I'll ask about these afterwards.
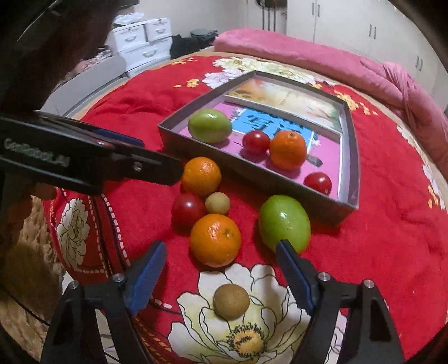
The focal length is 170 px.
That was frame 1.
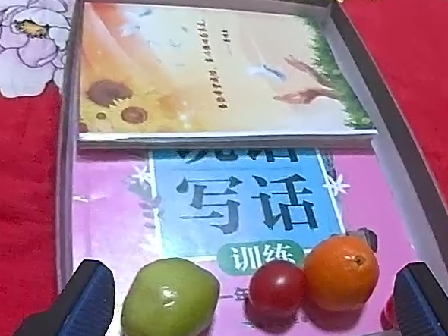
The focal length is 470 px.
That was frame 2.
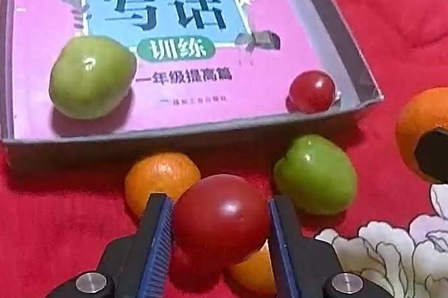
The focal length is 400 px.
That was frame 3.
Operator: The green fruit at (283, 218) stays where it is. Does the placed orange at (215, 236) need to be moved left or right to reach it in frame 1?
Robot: Right.
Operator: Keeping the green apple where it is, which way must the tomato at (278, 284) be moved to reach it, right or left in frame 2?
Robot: Left.
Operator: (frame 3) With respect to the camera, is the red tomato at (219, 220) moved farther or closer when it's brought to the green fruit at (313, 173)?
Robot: Farther.
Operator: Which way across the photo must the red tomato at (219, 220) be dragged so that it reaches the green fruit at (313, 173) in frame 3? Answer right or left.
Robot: Right.
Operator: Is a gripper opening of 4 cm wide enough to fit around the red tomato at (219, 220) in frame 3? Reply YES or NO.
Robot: YES.
